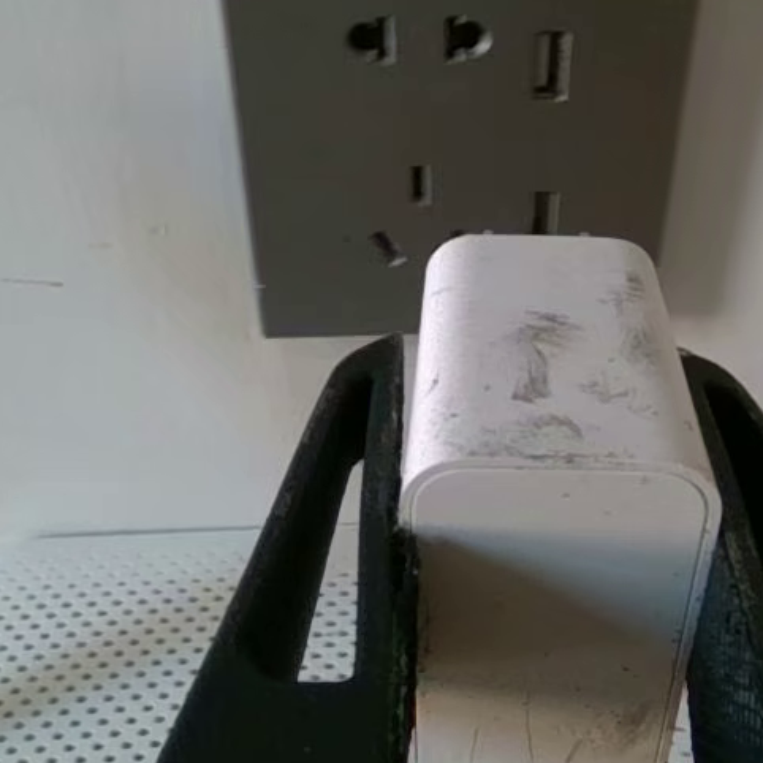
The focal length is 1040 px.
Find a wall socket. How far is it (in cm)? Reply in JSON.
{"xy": [461, 32], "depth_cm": 19.2}
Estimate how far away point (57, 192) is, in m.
0.21
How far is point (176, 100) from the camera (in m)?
0.20
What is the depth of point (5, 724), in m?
0.23
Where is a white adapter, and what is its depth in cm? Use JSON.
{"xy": [559, 491], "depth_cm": 9.2}
